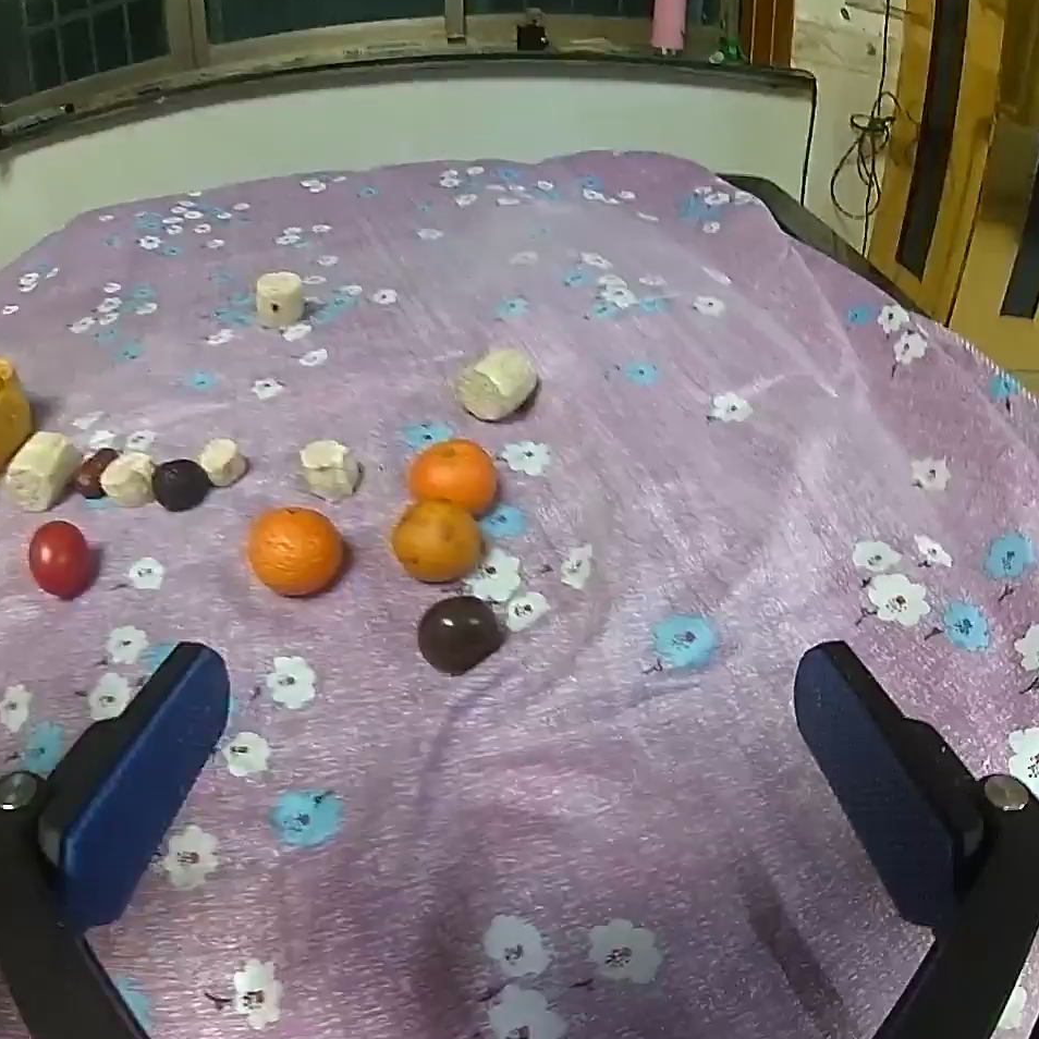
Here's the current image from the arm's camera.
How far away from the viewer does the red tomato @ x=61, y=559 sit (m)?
About 0.223 m
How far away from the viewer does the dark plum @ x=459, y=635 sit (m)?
About 0.208 m
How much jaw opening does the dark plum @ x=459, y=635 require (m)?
About 0.028 m
